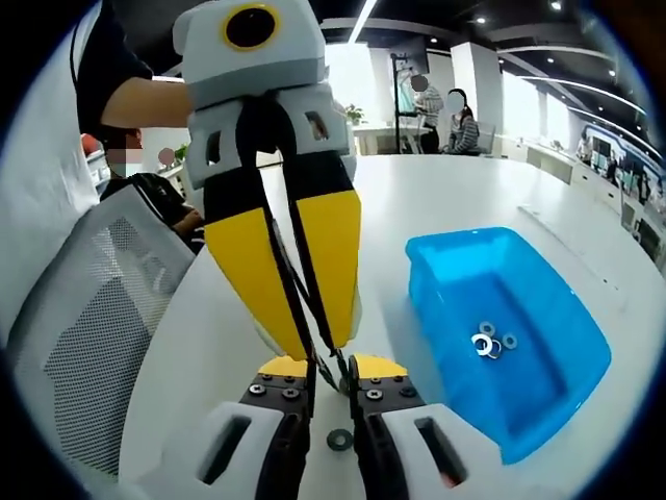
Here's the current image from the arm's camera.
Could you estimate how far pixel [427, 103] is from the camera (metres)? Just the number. 1.821
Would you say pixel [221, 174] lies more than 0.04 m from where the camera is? yes
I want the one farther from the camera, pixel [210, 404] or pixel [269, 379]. pixel [210, 404]
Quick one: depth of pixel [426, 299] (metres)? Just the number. 0.144
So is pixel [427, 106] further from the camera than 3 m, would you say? no
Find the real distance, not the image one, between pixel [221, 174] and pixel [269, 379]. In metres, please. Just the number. 0.082
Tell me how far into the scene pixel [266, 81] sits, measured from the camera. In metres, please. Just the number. 0.084
